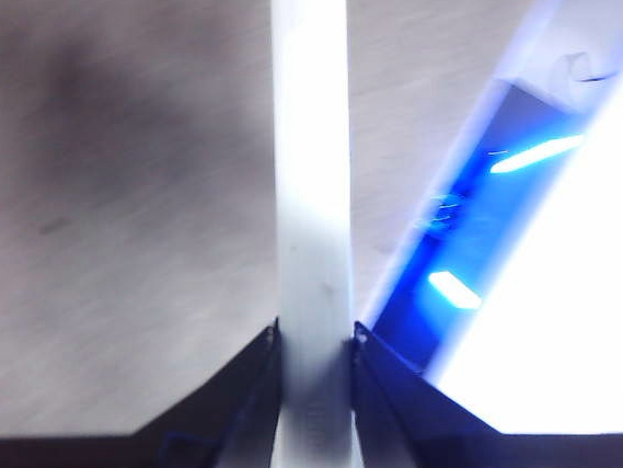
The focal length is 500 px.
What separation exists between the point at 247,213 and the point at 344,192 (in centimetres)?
12.4

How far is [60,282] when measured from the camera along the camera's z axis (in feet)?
0.774

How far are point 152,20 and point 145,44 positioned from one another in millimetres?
11

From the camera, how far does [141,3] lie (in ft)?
0.743

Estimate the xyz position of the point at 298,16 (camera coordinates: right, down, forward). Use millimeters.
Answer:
(-3, -50, 116)

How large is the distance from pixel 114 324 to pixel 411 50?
18.9 cm

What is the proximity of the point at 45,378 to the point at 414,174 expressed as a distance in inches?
7.90

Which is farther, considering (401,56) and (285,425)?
(401,56)

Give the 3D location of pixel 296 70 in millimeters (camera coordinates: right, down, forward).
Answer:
(-4, -38, 116)

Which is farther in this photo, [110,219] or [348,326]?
[110,219]

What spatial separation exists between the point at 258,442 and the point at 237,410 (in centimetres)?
1.8

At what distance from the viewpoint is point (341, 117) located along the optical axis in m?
0.116

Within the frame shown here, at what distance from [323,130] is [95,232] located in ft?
0.523

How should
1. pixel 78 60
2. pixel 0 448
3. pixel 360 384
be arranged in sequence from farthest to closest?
pixel 78 60, pixel 360 384, pixel 0 448

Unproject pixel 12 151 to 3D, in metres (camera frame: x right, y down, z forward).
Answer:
(-0.137, -0.038, 0.231)

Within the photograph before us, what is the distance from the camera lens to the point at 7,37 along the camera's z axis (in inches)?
8.93

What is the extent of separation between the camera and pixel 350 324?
0.118 m

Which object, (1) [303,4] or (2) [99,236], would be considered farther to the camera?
(2) [99,236]

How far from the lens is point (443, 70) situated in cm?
23.1

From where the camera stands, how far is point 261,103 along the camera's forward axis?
0.758 ft

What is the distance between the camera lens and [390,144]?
0.233 meters

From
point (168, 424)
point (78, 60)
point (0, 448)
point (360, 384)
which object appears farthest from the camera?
point (78, 60)

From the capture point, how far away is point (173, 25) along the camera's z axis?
227 millimetres
